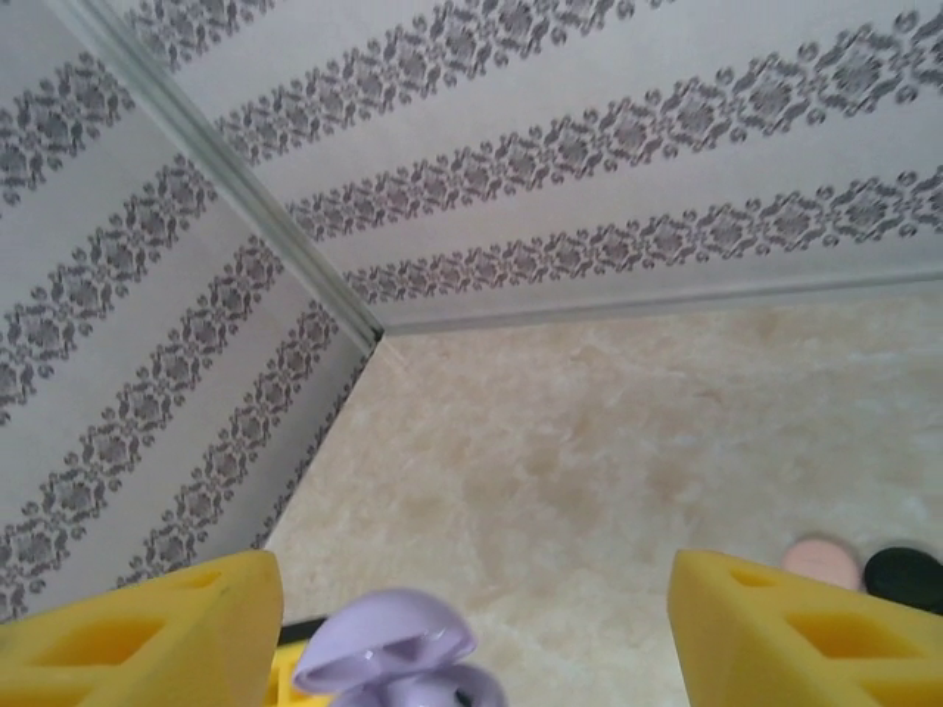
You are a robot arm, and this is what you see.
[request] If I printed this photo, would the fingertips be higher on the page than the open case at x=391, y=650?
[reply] yes
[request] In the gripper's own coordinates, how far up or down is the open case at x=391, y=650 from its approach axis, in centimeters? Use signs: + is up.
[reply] -5.5
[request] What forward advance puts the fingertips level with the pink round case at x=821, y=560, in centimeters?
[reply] 23.3
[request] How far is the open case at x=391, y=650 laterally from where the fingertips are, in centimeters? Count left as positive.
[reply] +2.1
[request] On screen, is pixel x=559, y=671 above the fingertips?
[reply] no
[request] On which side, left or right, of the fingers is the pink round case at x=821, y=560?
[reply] right
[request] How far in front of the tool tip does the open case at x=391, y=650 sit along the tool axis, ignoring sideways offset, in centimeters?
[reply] 2.9
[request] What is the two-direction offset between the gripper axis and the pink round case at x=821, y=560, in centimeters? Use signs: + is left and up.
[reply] -24.7, -23.1
